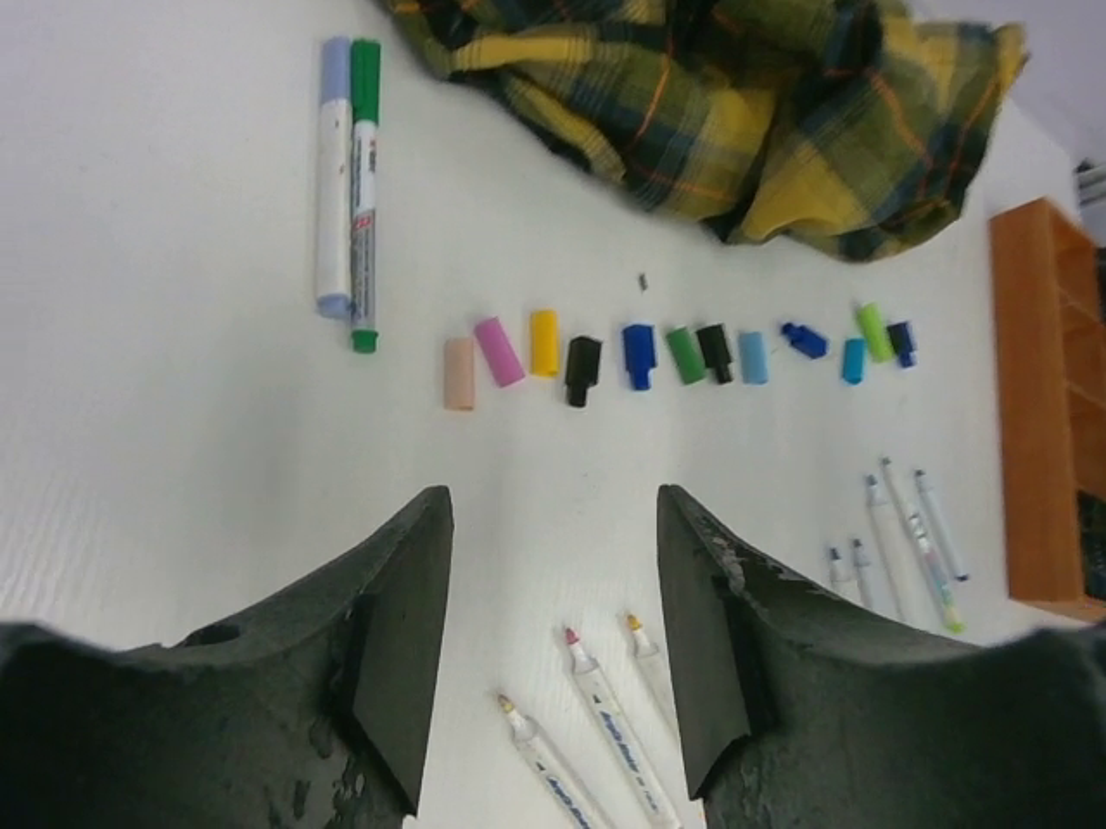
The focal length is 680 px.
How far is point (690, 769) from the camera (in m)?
0.112
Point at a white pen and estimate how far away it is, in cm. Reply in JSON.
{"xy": [590, 677], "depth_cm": 29.6}
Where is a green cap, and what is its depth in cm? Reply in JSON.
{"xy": [367, 50], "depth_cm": 28.8}
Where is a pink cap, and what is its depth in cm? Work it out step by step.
Pixel: (493, 341)
Edges: (482, 321), (513, 383)
Apparent size = sqrt((513 - 482)^2 + (383 - 321)^2) = 69 px
Physical size ≈ 3.1 cm
Depth = focal length * physical size / apparent size = 680 * 3.1 / 69 = 30.6 cm
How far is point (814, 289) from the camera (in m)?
0.451
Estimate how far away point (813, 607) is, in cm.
8.3
